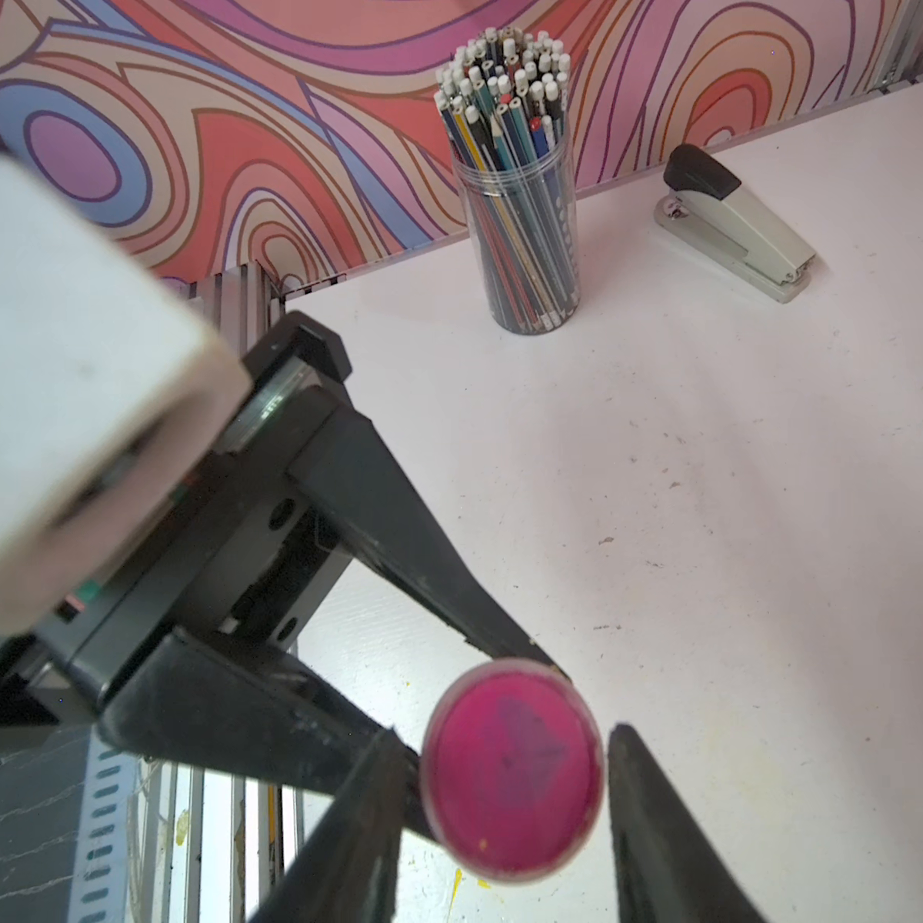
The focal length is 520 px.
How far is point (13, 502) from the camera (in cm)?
3.8
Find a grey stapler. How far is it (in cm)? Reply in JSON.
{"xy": [710, 209], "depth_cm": 43.9}
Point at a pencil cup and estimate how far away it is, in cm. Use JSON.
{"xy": [520, 203], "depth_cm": 35.8}
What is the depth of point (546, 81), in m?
0.307
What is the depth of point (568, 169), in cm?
36.1
